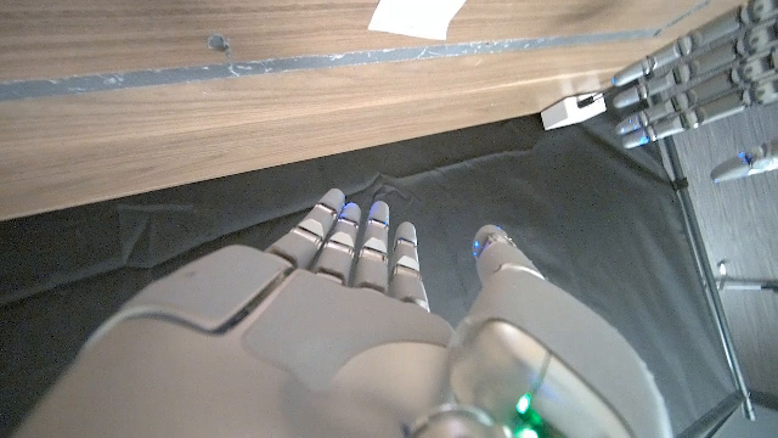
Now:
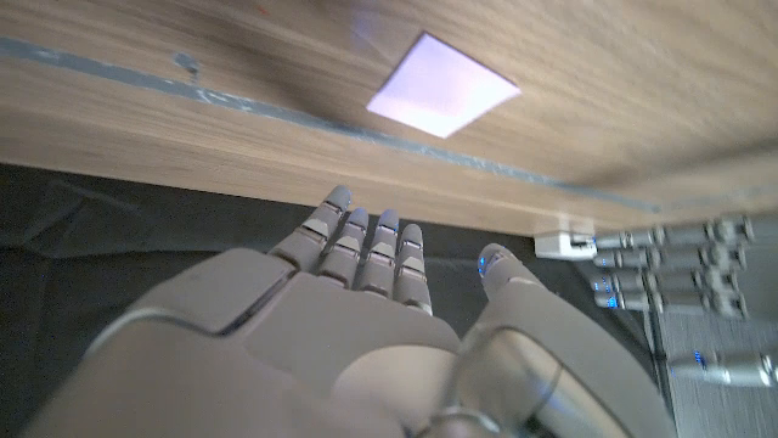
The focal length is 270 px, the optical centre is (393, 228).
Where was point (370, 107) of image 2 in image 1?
[370, 27]
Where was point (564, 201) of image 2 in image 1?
[563, 58]
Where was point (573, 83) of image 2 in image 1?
out of view
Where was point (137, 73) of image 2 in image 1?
[181, 69]
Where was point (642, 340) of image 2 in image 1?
[661, 172]
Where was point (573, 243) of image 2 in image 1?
[580, 105]
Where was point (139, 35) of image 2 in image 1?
[181, 32]
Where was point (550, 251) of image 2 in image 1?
[557, 121]
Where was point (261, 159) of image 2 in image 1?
[284, 119]
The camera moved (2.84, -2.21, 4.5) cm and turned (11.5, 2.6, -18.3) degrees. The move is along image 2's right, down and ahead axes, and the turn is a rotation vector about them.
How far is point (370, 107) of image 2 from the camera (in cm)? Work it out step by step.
Match in image 1: (370, 27)
Lens distortion: small, but non-square pixels can throw off triangulation
Estimated depth ≈ 18.6 cm
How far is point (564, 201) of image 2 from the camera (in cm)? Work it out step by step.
Match in image 1: (563, 58)
Lens distortion: small, but non-square pixels can throw off triangulation
Estimated depth ≈ 36.4 cm
